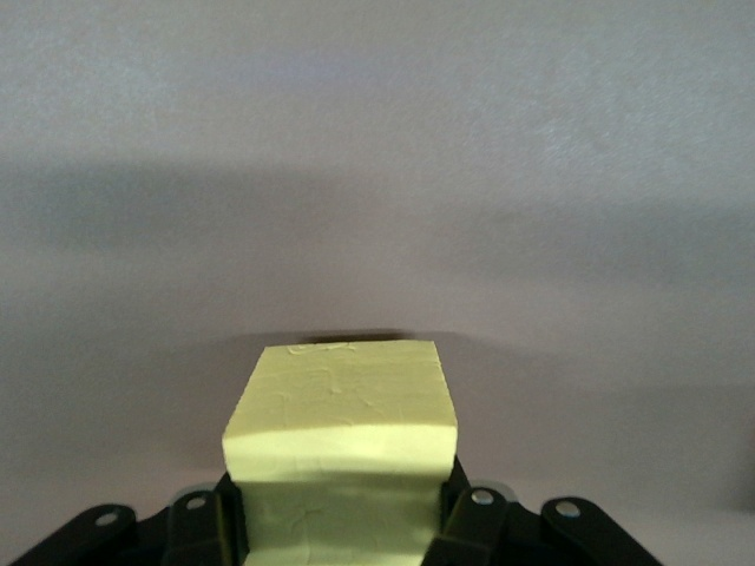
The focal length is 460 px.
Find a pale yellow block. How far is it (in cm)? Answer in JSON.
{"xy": [339, 439], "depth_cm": 11.5}
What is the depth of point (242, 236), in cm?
18.1
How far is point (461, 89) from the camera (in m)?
0.167
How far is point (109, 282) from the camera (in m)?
0.186
